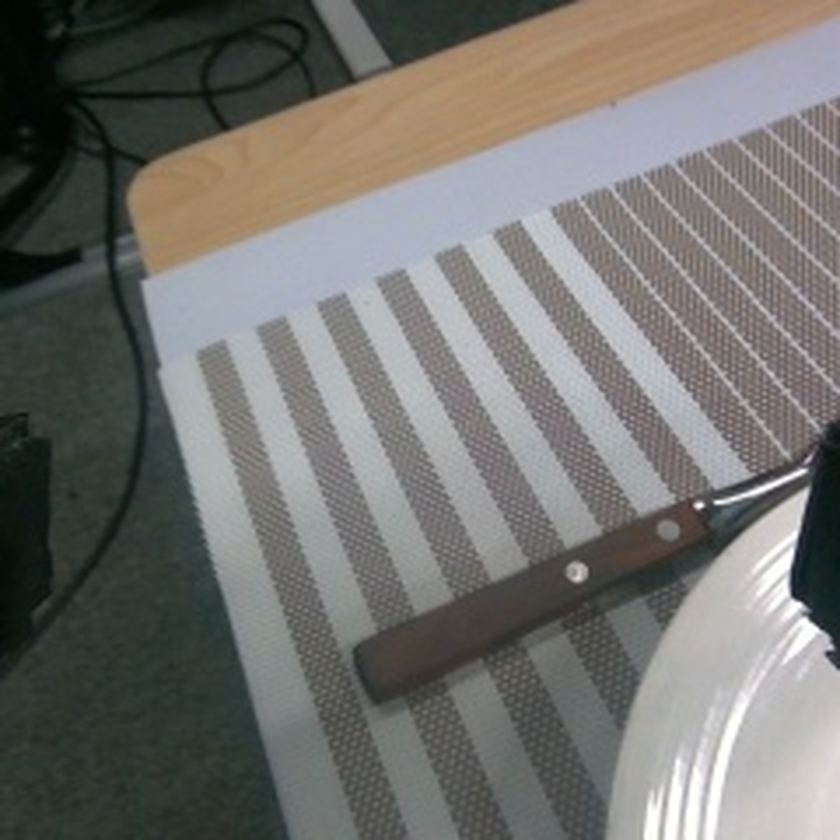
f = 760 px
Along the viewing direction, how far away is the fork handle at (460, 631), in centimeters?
19.3 cm
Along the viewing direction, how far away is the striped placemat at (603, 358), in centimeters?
23.7 cm
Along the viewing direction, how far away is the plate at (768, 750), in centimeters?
15.2 cm
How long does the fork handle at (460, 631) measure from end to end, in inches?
3.9 in
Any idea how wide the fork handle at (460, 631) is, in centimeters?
1.4 cm
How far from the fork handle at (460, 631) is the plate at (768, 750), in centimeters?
7.1 cm
